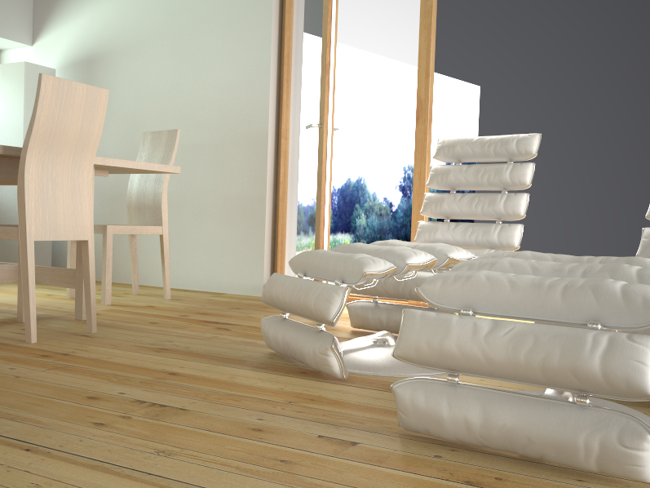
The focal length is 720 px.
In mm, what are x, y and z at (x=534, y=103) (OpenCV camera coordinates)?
(1141, -768, 4004)

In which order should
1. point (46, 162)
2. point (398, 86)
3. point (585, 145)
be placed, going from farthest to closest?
1. point (398, 86)
2. point (585, 145)
3. point (46, 162)

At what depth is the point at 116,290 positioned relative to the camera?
15.4 ft

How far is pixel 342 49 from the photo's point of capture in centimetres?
2431

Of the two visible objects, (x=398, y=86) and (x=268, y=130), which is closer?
(x=268, y=130)

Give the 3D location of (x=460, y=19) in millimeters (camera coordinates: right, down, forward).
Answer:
(773, -1281, 4181)

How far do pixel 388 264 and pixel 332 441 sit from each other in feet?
2.58

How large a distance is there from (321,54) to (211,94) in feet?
3.88

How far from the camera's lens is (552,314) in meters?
1.61

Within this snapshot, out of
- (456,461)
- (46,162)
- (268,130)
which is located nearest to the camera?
(456,461)

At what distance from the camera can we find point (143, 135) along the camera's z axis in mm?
4470

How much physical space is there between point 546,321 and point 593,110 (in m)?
2.59

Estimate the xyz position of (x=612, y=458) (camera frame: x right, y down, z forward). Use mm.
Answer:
(557, 415, 1428)

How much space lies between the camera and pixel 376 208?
26092 millimetres

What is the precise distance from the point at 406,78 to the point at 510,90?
2371 centimetres

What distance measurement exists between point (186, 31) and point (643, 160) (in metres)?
2.97

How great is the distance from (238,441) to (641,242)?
186 cm

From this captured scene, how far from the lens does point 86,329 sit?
3.07 metres

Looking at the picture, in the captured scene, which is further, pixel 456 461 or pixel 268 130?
pixel 268 130

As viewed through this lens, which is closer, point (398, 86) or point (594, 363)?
point (594, 363)

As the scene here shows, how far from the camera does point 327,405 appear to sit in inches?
77.8

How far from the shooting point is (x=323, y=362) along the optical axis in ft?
7.40

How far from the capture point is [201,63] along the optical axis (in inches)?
190
